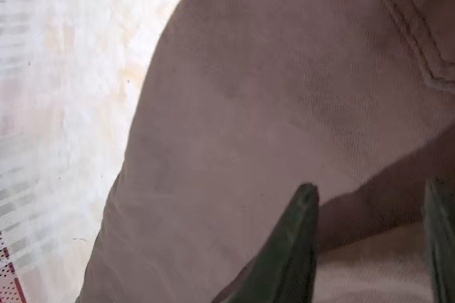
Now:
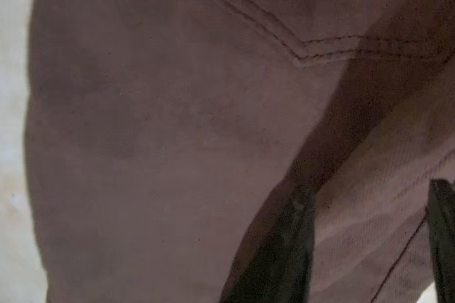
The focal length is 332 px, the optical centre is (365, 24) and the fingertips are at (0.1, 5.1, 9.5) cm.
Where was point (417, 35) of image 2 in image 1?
out of view
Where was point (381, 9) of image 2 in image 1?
out of view
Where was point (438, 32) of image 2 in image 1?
out of view
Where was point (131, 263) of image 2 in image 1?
[184, 191]
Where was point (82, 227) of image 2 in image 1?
[165, 138]
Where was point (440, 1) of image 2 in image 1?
out of view
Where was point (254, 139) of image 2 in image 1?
[345, 138]
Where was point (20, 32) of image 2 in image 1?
out of view
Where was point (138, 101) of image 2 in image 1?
[259, 47]
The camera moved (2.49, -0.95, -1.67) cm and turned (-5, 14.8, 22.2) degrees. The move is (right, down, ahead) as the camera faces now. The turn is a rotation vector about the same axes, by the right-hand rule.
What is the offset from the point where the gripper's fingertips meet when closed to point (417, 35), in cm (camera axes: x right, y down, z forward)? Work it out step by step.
Same point in image 1: out of view, so can't triangulate
Depth ≈ 14.4 cm
Right of the camera = (x − centre x) × depth ÷ focal length = (417 − 365) × 14.4 ÷ 332 = 2.3 cm
Down from the camera = (y − centre y) × depth ÷ focal length = (35 − 24) × 14.4 ÷ 332 = 0.5 cm
Offset = (right, down, depth) − fingertips = (2.3, 0.5, 14.4) − (0.1, 5.1, 9.5) = (2.2, -4.6, 4.9) cm
Is that point where the fingertips would close? no
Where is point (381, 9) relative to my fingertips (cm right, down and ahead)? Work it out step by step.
Same point in image 1: out of view, so can't triangulate
Depth ≈ 14.2 cm
Right of the camera = (x − centre x) × depth ÷ focal length = (381 − 365) × 14.2 ÷ 332 = 0.7 cm
Down from the camera = (y − centre y) × depth ÷ focal length = (9 − 24) × 14.2 ÷ 332 = -0.6 cm
Offset = (right, down, depth) − fingertips = (0.7, -0.6, 14.2) − (0.1, 5.1, 9.5) = (0.6, -5.7, 4.7) cm
Is that point where the fingertips would close? no
